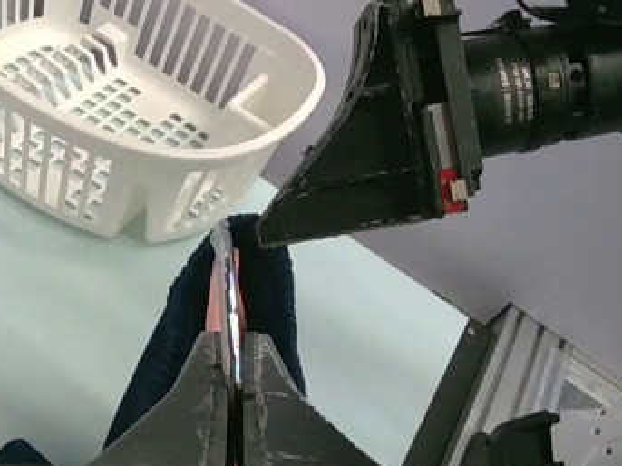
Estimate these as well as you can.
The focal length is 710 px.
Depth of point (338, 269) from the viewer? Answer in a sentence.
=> Its depth is about 84.1 cm.
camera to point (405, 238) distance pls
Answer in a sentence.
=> That's 90.7 cm.
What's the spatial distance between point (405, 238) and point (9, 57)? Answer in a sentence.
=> That's roughly 53.7 cm.
